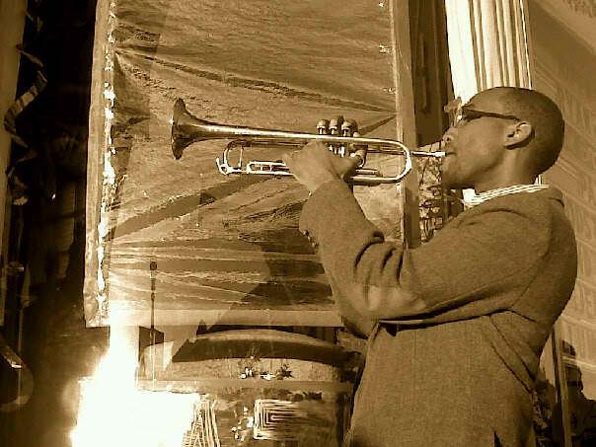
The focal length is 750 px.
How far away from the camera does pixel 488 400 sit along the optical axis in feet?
4.08

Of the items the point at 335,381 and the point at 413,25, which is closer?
the point at 335,381

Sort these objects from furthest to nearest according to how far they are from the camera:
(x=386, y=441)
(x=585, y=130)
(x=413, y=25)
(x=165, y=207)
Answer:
(x=585, y=130) → (x=413, y=25) → (x=165, y=207) → (x=386, y=441)

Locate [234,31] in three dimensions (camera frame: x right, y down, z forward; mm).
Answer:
(-196, -592, 2320)

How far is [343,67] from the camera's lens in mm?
2359

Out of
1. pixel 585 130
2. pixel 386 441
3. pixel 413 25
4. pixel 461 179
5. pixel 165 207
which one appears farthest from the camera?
pixel 585 130

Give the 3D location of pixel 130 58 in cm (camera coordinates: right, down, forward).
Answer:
(-49, -48, 221)

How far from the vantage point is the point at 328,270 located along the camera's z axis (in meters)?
1.31

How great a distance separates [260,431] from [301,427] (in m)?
0.11

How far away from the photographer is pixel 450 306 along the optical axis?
4.16 ft

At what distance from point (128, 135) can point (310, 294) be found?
687 mm

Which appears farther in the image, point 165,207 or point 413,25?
point 413,25

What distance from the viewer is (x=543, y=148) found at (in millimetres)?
1499

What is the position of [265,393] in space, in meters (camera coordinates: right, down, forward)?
(-0.09, 0.46, 2.04)

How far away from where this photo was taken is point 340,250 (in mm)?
1279

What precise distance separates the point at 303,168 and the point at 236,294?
76cm

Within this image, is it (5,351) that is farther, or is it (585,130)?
(585,130)

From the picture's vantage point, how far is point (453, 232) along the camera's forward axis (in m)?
1.31

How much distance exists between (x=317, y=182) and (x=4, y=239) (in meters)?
1.34

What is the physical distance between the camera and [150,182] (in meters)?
2.13

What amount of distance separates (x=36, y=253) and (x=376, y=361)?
1496mm

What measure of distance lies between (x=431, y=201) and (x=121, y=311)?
0.99m

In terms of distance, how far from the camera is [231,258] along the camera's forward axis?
2.14 m
